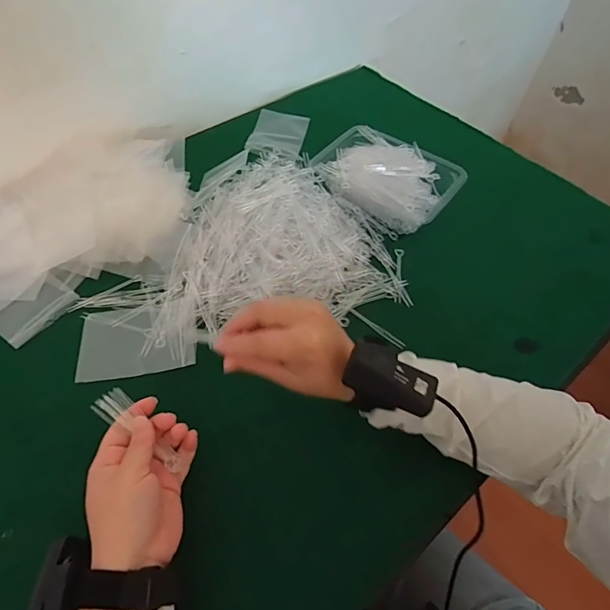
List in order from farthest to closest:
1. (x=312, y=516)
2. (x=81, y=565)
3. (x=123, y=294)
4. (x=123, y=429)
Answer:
(x=123, y=294) > (x=312, y=516) > (x=123, y=429) > (x=81, y=565)

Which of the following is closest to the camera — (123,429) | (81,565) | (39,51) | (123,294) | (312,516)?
(81,565)

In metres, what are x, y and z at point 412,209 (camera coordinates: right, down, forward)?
(0.133, -0.119, 0.523)

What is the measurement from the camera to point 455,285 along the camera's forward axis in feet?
2.056

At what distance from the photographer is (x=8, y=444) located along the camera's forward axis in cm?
38.4

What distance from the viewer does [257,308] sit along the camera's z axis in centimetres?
32.7

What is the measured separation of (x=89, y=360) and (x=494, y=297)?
50.8 centimetres

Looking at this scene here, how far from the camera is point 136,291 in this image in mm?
488

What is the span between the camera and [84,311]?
467 millimetres

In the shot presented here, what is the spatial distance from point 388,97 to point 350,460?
666 millimetres

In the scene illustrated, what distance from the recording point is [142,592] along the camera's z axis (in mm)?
282

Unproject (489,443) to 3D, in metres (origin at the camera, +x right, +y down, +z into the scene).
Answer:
(0.153, 0.116, 0.352)

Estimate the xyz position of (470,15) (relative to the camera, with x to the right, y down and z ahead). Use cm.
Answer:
(40.8, -71.6, 104.4)

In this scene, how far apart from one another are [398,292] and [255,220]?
0.622ft

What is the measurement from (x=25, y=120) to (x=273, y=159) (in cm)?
33.0

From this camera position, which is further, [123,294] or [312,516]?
[123,294]

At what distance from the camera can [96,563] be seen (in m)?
0.285

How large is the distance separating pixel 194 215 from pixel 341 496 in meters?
0.357

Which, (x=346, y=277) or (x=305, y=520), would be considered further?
(x=346, y=277)

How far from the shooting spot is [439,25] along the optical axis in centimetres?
104.1

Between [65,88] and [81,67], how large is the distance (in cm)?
3.5

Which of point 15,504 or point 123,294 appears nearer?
point 15,504

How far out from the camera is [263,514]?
39.5 cm
